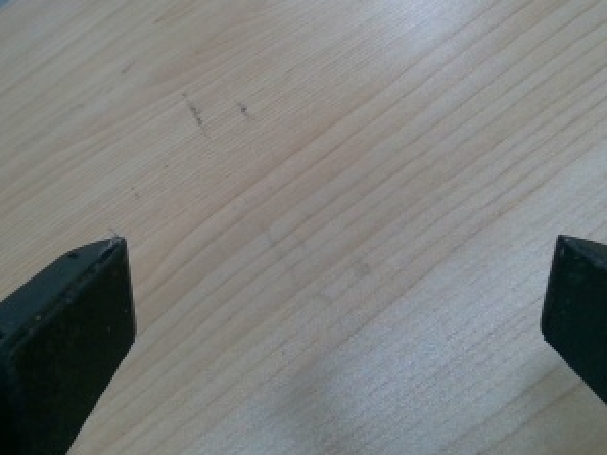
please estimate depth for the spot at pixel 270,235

170 mm

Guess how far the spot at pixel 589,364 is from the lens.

85 mm

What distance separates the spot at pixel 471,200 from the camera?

151 mm

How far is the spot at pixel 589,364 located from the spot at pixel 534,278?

52 mm

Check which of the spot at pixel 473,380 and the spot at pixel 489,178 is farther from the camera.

the spot at pixel 489,178

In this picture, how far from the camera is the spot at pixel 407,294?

143 mm

